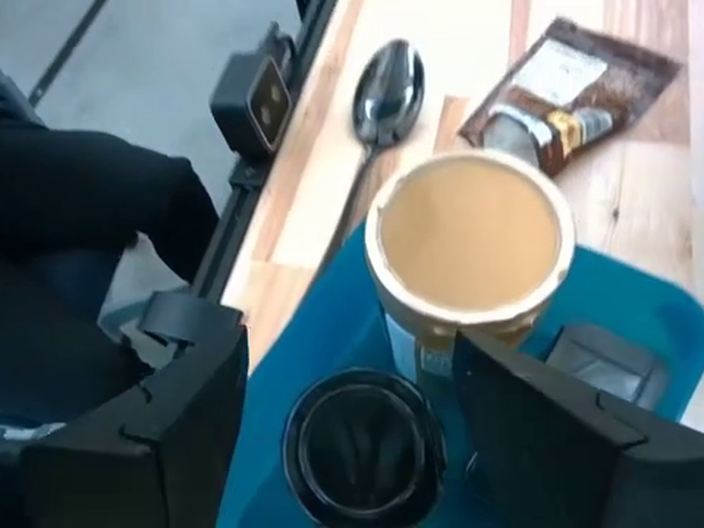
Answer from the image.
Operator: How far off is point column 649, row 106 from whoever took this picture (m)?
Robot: 0.289 m
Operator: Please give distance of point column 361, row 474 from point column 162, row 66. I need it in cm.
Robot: 181.1 cm
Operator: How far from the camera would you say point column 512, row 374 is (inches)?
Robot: 3.2 in
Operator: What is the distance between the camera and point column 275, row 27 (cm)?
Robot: 30.9 cm
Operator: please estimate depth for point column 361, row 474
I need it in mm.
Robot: 121 mm
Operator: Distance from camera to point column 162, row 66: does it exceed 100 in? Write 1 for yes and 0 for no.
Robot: 0
